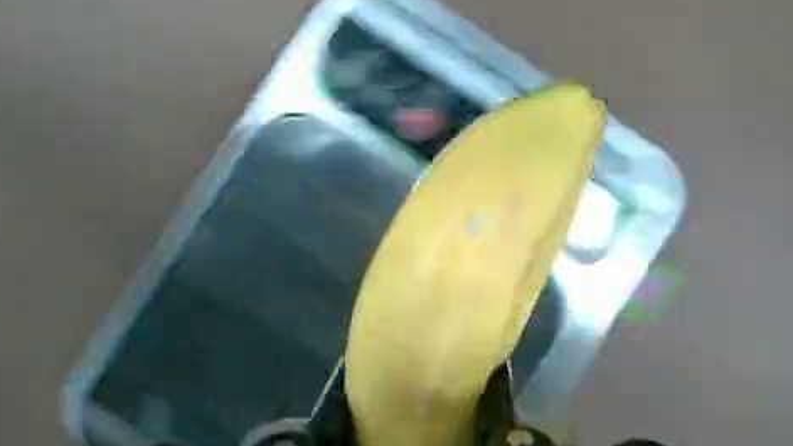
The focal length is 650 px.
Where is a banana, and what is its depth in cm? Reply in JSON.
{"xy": [457, 273], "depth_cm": 12.7}
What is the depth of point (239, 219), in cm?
26.0
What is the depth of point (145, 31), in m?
0.271
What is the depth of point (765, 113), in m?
0.280
